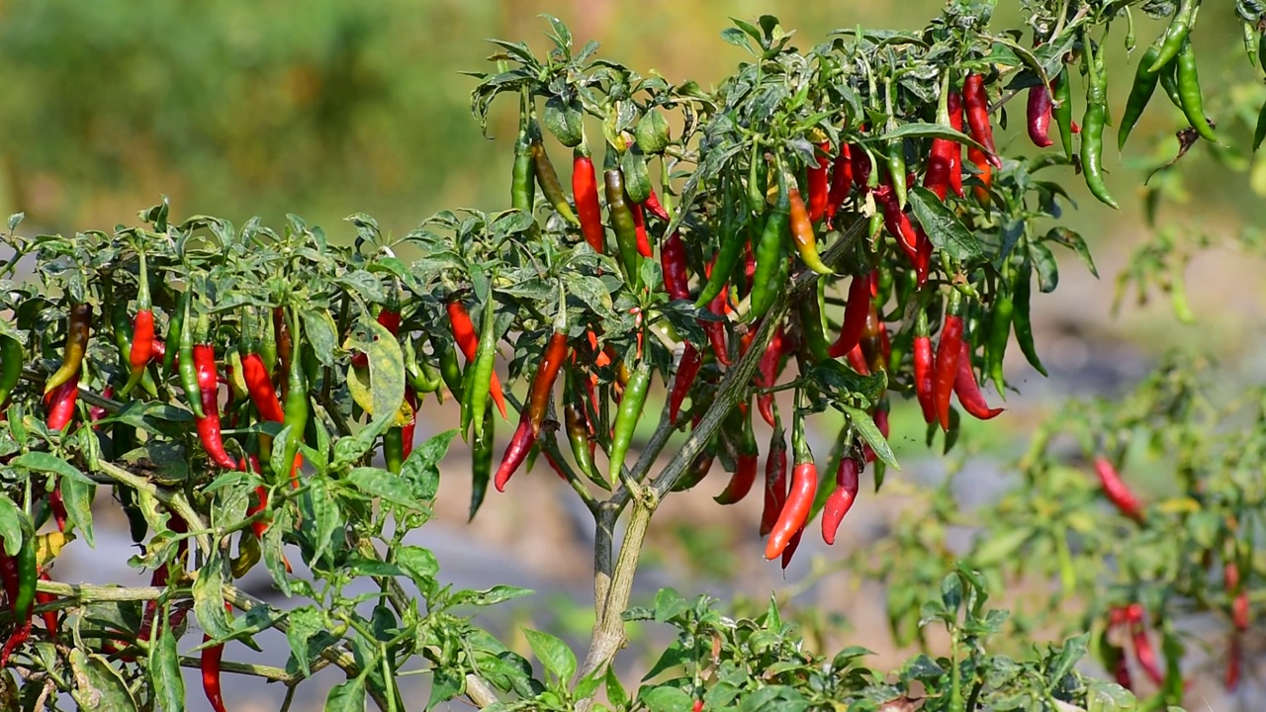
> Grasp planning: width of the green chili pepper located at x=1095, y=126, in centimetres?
Best guess: 1.1 centimetres.
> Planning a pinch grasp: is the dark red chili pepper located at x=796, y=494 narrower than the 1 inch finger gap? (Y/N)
Y
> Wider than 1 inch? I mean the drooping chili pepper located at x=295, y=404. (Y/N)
N
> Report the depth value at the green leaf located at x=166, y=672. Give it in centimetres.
It's 97.4 centimetres away.
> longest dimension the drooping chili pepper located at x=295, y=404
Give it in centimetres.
About 8.8 centimetres.
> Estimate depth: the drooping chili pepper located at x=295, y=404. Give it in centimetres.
Estimated at 100.3 centimetres.
